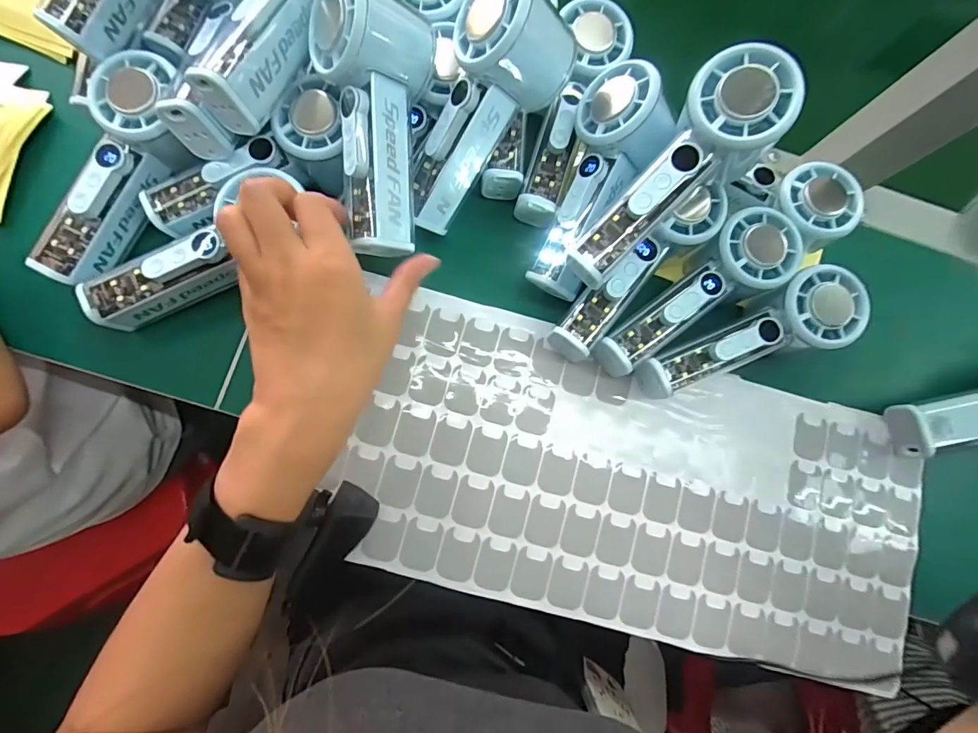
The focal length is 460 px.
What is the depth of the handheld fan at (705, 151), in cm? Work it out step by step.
Edges: (789, 53), (573, 271)
Real span ≈ 19.2 cm
Apparent span = √((789 − 573)² + (271 − 53)²) = 307 px
Distance = focal length × real span ÷ apparent span = 460 × 19.2 ÷ 307 = 28.8 cm
